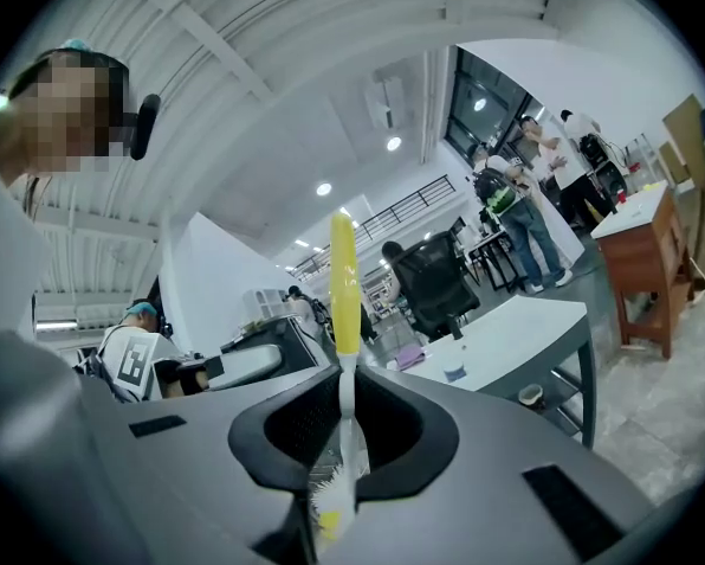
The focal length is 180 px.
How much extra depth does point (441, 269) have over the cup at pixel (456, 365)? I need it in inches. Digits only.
25.1
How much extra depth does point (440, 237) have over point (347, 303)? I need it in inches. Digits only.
39.0
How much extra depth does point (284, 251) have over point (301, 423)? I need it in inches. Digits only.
235.1
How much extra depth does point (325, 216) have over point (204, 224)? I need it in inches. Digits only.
158.0
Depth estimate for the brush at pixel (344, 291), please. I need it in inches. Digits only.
4.0
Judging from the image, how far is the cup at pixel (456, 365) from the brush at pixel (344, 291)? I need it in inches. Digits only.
23.9
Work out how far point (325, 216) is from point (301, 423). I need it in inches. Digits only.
273.8
